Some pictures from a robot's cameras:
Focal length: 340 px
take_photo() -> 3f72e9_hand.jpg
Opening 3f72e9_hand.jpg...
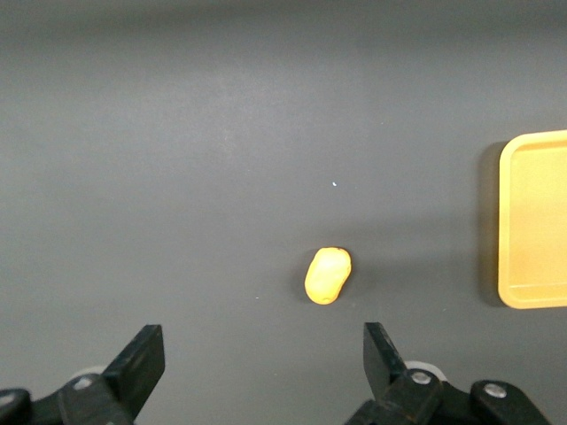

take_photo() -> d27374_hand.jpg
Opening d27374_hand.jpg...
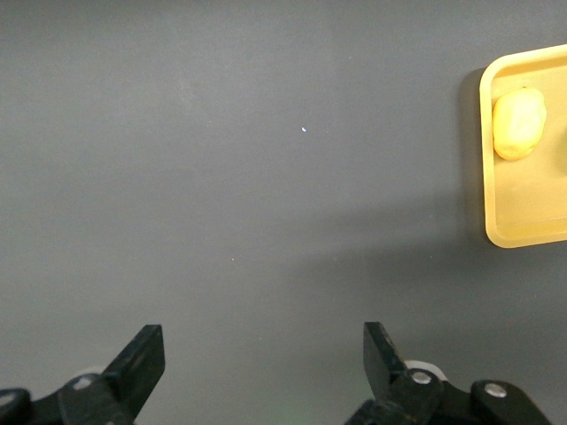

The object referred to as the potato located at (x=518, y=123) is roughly 91 millimeters long.
